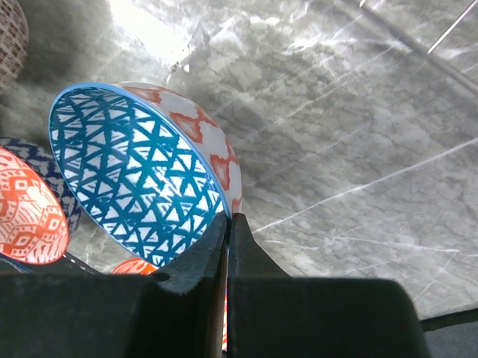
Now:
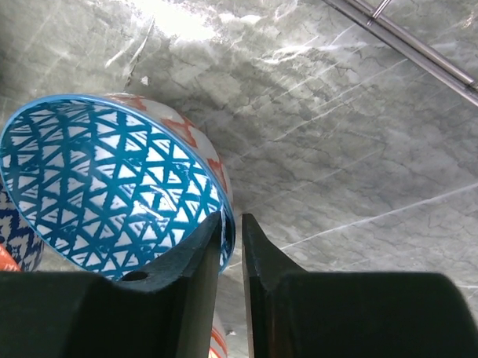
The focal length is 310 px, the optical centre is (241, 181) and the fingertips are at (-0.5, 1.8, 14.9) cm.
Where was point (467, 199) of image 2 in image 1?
[439, 166]
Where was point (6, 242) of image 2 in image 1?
[60, 198]
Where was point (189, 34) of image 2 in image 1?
[225, 32]
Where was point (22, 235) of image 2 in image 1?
[70, 196]
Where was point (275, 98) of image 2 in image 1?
[288, 82]
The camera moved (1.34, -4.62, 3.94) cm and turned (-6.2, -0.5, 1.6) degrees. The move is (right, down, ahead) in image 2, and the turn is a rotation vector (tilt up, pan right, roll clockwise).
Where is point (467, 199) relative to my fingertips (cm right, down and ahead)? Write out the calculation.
Same point in image 1: (439, 166)
Lens distortion: small
Corrected for the turn = (439, 166) rotated by (6.2, 0.5, -1.6) degrees = (444, 126)
Disparity in y = 126 - 199 = -73 px
Pixels from centre = 126 - 181 = -55 px
Depth = (focal length * move down - pixels from centre * move ahead) / disparity = (310 * (-4.62) - (-55) * 3.94) / (-73) = (-1432.2 - (-216.7)) / (-73) = -1215.5 / (-73) = 16.7 cm
Right of the camera: about 12.4 cm
Down from the camera: about 1.0 cm
From the fingertips = (right, down, depth) - fingertips = (12.4, 1.0, 16.7) - (-0.5, 1.8, 14.9) = (12.9, -0.8, 1.8) cm
Is that point where the fingertips would close? no
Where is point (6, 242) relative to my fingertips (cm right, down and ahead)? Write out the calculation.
Same point in image 1: (60, 198)
Lens distortion: small
Corrected for the turn = (60, 198) rotated by (6.2, 0.5, -1.6) degrees = (64, 169)
Disparity in y = 169 - 242 = -73 px
Pixels from centre = 169 - 181 = -12 px
Depth = (focal length * move down - pixels from centre * move ahead) / disparity = (310 * (-4.62) - (-12) * 3.94) / (-73) = (-1432.2 - (-47.28)) / (-73) = -1384.92 / (-73) = 19.0 cm
Right of the camera: about -14.7 cm
Down from the camera: about 3.8 cm
From the fingertips = (right, down, depth) - fingertips = (-14.7, 3.8, 19.0) - (-0.5, 1.8, 14.9) = (-14.2, 2.0, 4.1) cm
Is that point where the fingertips would close? no
